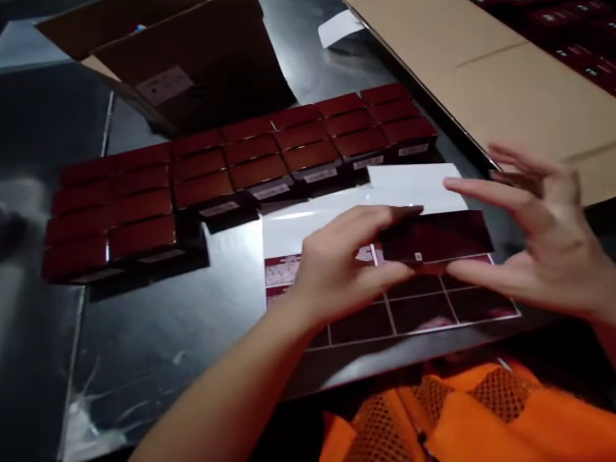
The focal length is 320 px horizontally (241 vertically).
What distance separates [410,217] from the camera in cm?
23.2

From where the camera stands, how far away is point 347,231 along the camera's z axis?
23.5 cm

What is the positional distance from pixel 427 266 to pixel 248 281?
21.4 cm

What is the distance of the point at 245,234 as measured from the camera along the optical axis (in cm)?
41.1

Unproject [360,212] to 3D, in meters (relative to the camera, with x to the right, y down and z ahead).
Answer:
(0.039, -0.018, 0.241)

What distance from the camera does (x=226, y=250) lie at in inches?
16.11

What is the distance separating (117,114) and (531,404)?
721 millimetres

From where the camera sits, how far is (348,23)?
1.559ft

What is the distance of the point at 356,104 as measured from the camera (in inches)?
15.35

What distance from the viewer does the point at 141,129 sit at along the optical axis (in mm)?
522

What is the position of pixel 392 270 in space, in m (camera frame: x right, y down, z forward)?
(0.063, 0.037, 0.245)

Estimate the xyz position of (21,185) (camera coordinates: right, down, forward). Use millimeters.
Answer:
(-501, -115, 647)

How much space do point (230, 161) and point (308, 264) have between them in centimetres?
21.6

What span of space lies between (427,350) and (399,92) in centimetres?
39.2

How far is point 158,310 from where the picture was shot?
1.321 ft

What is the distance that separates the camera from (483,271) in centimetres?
21.1
